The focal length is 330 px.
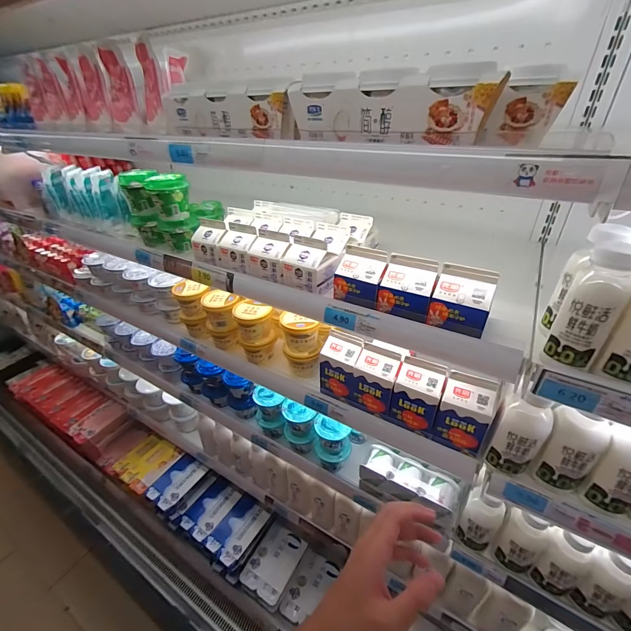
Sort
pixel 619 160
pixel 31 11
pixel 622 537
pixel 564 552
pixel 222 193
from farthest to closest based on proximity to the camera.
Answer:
pixel 222 193 > pixel 31 11 > pixel 564 552 > pixel 622 537 > pixel 619 160

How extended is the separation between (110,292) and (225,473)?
70.3cm

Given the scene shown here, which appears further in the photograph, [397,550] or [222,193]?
[222,193]

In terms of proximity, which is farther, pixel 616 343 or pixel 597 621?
pixel 597 621

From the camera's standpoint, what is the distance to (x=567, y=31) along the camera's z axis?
575 mm

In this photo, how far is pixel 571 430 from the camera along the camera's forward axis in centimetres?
45.2

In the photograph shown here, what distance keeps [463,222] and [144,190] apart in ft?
2.399

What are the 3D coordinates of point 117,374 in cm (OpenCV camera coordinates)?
(-78.9, 23.6, 131.6)

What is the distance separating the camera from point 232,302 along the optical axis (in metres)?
0.735

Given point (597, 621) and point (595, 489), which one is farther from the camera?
point (597, 621)

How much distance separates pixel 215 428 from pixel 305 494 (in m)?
0.343

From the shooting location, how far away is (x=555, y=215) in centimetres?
71.2

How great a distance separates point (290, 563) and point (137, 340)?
2.802 ft

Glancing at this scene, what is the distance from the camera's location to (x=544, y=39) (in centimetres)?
59.8

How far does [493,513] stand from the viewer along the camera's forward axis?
1.938ft

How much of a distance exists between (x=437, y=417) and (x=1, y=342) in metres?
2.307

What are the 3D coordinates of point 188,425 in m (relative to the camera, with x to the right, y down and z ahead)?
(-0.459, 0.398, 1.191)

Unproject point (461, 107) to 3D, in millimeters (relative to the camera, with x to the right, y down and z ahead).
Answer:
(141, -201, 318)

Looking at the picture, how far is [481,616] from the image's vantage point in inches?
29.77

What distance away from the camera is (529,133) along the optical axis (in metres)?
0.364

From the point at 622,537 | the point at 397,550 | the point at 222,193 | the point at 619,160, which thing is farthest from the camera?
the point at 222,193

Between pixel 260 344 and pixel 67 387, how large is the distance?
4.451 feet

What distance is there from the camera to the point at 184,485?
1130 mm
